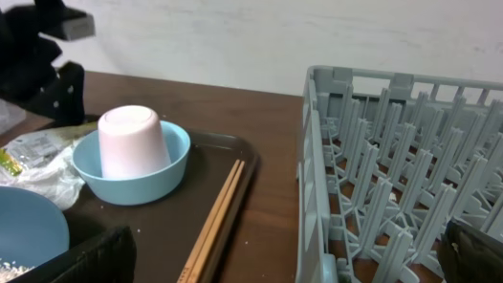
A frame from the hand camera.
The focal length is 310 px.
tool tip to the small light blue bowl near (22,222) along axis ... 0.136 meters
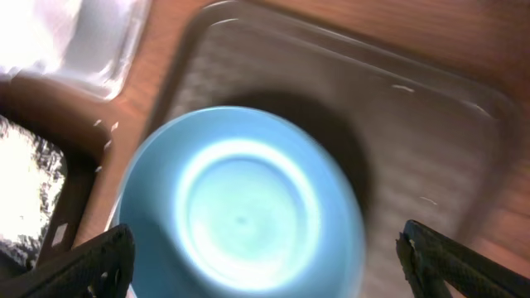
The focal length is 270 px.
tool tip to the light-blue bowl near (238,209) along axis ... 0.137 meters
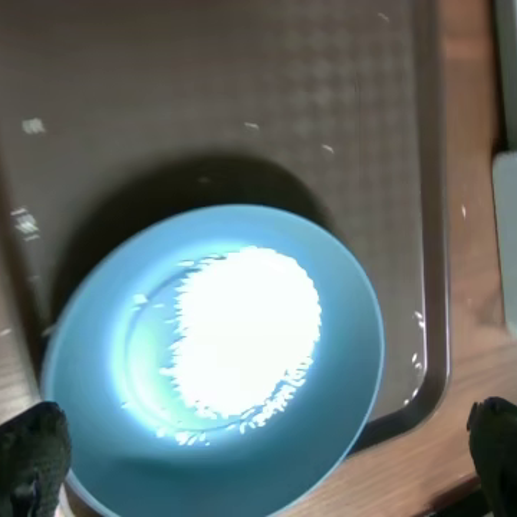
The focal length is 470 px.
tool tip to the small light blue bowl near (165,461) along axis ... 0.142 meters
